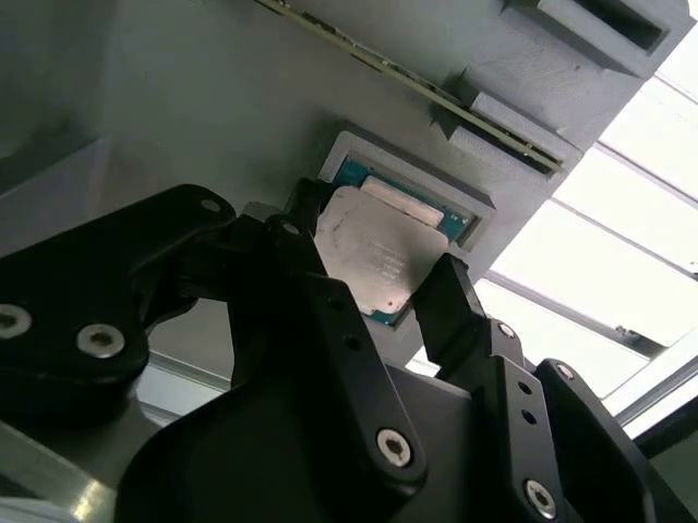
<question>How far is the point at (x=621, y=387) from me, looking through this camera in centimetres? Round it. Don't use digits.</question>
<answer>twenty-one centimetres</answer>
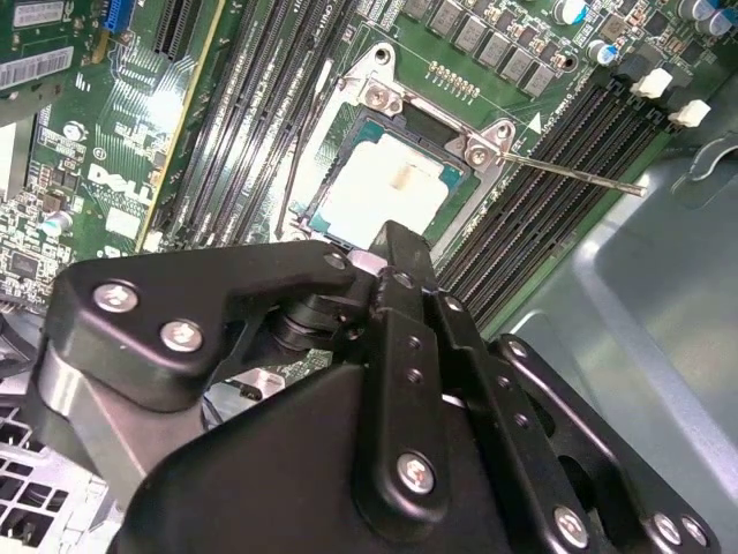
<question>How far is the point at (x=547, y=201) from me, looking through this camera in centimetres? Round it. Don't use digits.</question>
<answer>twenty centimetres</answer>
